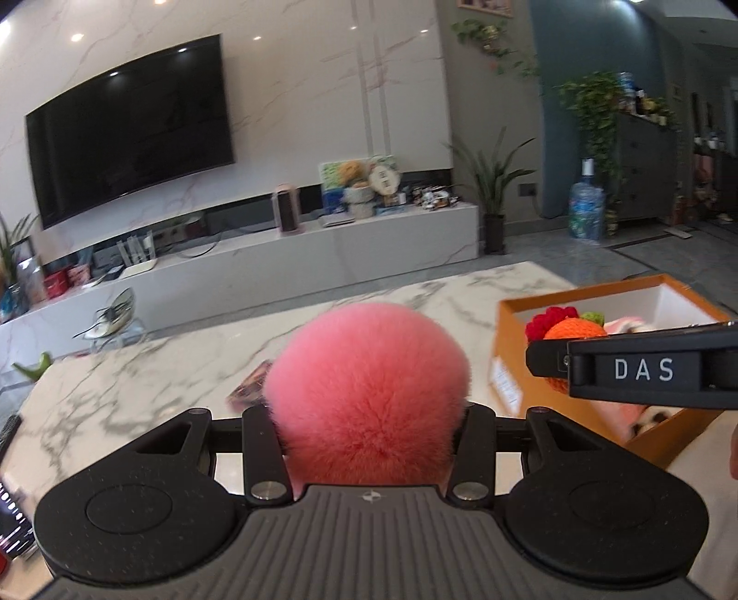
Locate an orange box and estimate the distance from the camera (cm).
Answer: column 506, row 369, 34 centimeters
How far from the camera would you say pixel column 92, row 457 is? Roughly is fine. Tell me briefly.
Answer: 32 centimeters from the camera.
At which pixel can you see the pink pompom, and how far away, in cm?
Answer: column 366, row 393, 9 centimeters
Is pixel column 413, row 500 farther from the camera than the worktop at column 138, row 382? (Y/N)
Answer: N
